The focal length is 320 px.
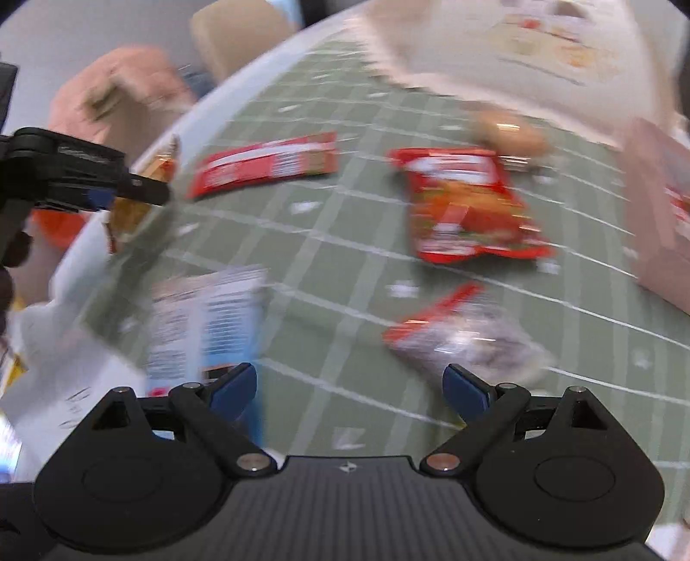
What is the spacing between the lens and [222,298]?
0.716 ft

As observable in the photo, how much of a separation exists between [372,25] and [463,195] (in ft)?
1.796

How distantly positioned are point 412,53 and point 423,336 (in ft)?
1.210

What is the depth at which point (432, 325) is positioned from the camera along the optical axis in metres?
0.198

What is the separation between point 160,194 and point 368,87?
0.293 metres

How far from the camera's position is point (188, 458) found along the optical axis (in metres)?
0.053

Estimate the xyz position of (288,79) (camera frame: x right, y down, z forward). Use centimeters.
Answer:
(-8.9, -32.0, 39.8)

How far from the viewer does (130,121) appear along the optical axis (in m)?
0.745

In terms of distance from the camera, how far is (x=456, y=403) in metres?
0.114

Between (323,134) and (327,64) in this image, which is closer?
(323,134)

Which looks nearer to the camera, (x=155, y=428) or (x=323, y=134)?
(x=155, y=428)

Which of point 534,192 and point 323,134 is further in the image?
point 323,134

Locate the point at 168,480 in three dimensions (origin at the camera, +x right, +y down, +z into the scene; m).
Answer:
(-0.033, 0.034, 0.045)

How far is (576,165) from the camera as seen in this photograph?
0.259m

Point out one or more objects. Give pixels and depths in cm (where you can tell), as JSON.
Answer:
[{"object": "mat", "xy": [345, 268], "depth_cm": 23.3}, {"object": "packet", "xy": [138, 203]}, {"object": "white-and-blue printed pack", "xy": [207, 319]}, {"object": "red chip bag", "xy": [466, 207], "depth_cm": 21.1}]

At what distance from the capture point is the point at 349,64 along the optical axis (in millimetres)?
398

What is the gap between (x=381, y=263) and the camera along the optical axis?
23.1 centimetres

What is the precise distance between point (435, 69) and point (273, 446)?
0.440 meters
